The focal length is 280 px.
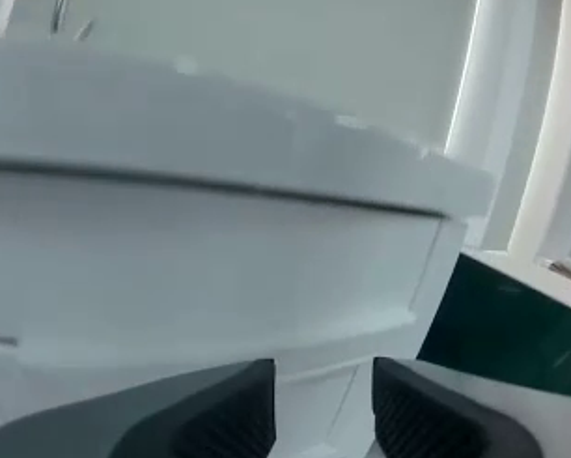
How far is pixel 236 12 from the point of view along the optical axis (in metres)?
0.639

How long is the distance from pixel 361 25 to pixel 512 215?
1.549m

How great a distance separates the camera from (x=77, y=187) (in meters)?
0.113

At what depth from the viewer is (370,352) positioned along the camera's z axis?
23.1 cm

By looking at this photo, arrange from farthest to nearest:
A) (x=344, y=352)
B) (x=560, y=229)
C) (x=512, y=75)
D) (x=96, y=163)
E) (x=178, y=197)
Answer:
(x=560, y=229) > (x=512, y=75) > (x=344, y=352) > (x=178, y=197) > (x=96, y=163)

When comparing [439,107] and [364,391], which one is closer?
[364,391]

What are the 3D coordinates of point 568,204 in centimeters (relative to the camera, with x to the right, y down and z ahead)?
(242.0, -21.2, 172.8)

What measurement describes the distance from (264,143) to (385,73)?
0.942 metres

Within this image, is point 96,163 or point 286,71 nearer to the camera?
point 96,163

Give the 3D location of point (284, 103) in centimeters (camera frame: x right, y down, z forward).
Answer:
(-0.1, -5.9, 12.6)

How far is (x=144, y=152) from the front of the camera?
10.9 centimetres

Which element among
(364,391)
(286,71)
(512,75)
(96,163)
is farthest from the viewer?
(512,75)

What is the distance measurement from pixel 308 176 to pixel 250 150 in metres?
0.034

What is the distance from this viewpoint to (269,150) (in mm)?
131

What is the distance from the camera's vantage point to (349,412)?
267 mm

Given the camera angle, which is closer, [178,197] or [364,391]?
[178,197]

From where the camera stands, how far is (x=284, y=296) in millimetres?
177

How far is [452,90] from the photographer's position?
0.984 metres

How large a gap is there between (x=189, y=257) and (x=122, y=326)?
54mm

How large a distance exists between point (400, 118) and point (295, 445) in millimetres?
1017

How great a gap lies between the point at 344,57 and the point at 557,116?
1658 mm

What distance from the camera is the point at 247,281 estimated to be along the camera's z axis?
16.3cm

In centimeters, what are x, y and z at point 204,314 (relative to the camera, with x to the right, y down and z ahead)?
(-4.7, 4.9, 15.8)
